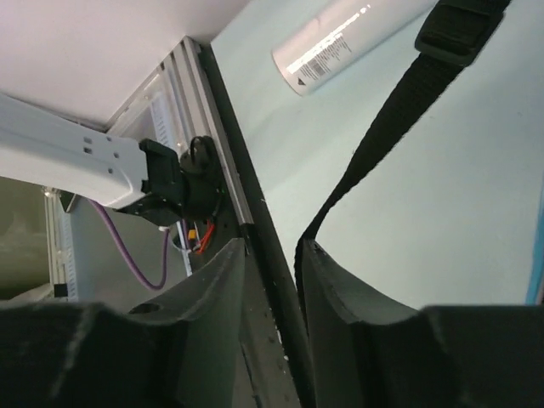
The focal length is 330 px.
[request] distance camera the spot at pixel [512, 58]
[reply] 29.2 cm
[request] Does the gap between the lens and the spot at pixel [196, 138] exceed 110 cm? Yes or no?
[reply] No
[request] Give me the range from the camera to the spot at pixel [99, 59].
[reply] 57.0 cm
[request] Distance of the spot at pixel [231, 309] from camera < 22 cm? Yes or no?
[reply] Yes
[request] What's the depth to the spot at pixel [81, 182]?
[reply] 30.6 cm
